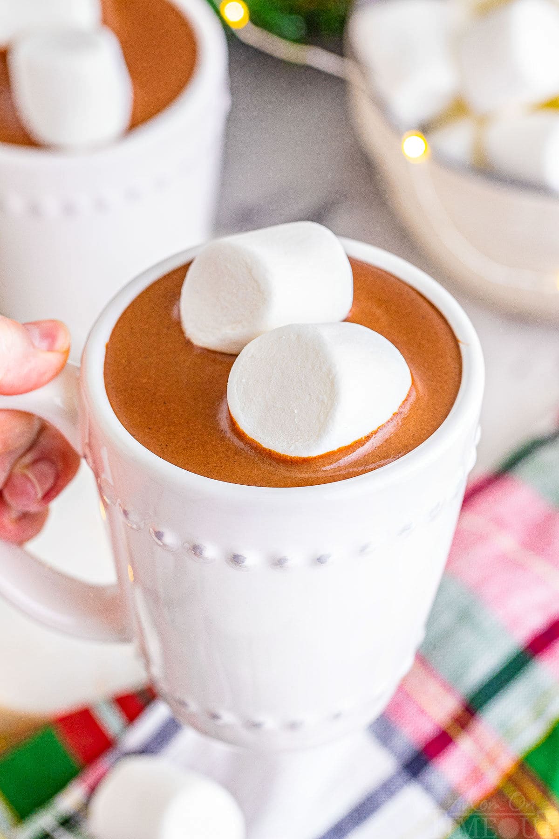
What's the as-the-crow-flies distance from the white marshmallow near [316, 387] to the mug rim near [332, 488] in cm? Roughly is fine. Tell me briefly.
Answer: Looks like 2 centimeters.
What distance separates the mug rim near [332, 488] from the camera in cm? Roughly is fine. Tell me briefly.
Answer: Its depth is about 30 centimeters.
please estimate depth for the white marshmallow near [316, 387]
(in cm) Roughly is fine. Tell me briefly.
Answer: About 31 centimeters from the camera.
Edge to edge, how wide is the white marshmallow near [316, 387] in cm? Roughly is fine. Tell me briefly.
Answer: I'd estimate 3 centimeters.
